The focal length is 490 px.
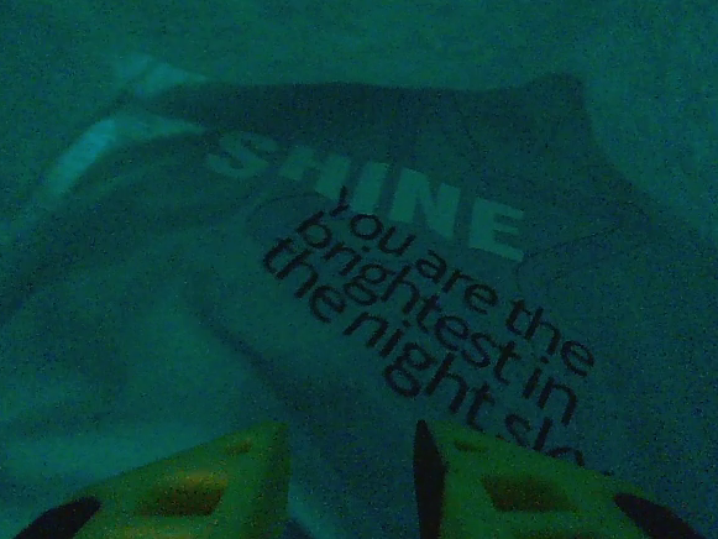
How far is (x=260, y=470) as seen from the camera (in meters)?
0.071

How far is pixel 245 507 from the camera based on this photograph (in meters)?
0.062

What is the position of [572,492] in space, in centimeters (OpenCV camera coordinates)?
(2.8, 3.0, 6.5)

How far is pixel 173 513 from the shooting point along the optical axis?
7.3 centimetres

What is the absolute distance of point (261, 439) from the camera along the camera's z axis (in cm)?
8.1

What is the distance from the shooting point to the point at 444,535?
2.80 inches

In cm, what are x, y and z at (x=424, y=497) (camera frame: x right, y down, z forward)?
(1.2, 4.1, 8.7)

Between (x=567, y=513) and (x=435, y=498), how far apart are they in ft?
0.072

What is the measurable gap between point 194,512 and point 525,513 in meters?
0.048

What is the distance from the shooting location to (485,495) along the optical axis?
0.065 m

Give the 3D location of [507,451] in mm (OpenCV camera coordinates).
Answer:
(23, 28, 76)

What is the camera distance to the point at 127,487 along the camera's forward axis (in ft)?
0.217

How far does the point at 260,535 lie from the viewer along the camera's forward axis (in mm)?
68

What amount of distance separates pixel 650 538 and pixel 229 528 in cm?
4.9

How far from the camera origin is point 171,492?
7.0 cm
